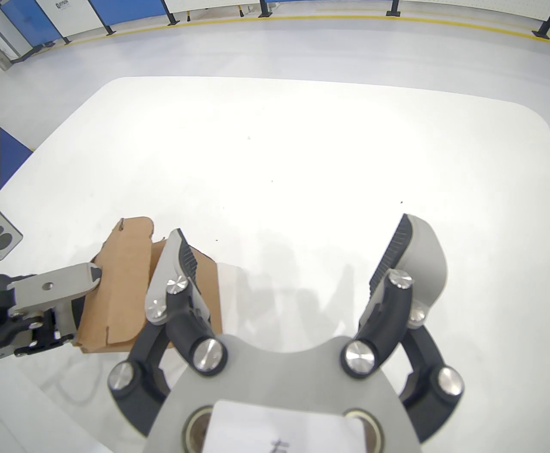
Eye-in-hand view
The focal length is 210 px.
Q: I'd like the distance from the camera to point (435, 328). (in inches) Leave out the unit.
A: 7.5
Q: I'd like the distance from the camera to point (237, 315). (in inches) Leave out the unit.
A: 8.5
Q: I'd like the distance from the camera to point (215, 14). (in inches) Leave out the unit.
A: 111.1
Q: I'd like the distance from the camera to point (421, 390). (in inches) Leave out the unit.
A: 2.5
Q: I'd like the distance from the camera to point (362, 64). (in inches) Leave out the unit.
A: 66.7
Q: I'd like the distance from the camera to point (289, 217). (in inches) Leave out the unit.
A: 10.5
